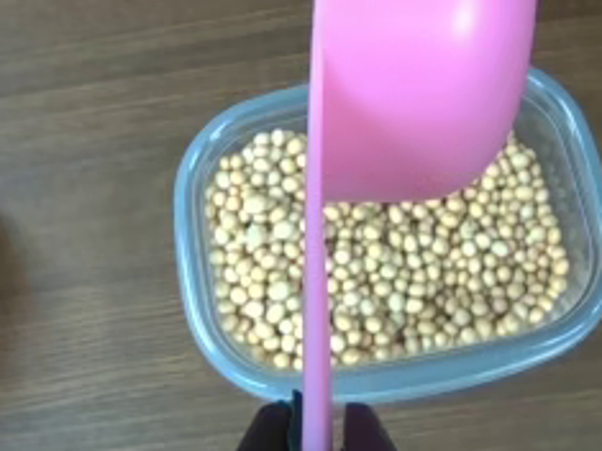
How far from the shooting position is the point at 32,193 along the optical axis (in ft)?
1.311

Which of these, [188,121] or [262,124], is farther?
[188,121]

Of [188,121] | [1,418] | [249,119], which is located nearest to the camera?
[249,119]

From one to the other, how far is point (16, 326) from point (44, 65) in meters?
0.130

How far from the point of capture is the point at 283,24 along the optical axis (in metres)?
0.408

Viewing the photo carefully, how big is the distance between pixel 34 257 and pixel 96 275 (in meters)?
0.031

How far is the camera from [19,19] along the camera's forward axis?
0.422m

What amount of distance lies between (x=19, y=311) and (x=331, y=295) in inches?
6.23

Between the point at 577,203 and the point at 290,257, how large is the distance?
111mm

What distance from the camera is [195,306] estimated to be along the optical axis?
11.96 inches

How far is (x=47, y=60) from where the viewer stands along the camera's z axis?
415 millimetres

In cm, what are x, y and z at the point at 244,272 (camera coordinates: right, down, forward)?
(-2.1, 1.7, 31.2)

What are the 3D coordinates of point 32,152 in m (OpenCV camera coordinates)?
(-0.130, -0.036, 0.405)

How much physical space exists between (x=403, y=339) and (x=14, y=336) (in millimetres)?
181

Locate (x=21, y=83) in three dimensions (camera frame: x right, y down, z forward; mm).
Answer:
(-140, -72, 414)

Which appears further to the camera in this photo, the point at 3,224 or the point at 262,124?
the point at 3,224

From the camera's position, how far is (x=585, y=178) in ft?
0.993

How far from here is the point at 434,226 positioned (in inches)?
13.20

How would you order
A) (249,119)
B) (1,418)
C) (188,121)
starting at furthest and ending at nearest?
(188,121) → (1,418) → (249,119)

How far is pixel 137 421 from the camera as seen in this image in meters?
0.371

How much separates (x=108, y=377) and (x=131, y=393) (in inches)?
0.50

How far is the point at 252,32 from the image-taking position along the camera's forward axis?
409 mm
